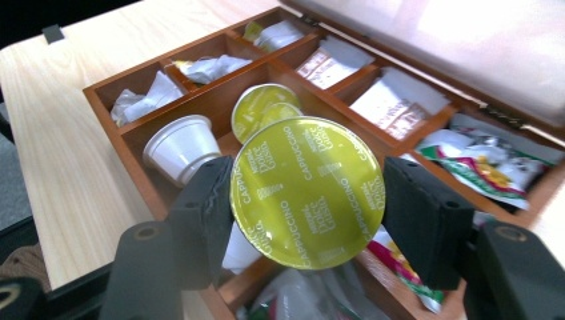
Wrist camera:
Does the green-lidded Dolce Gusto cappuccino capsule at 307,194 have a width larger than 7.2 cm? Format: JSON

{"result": false}

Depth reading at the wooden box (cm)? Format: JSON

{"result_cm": 21.2}

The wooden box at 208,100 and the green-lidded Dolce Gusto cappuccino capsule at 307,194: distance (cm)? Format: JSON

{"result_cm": 14.9}

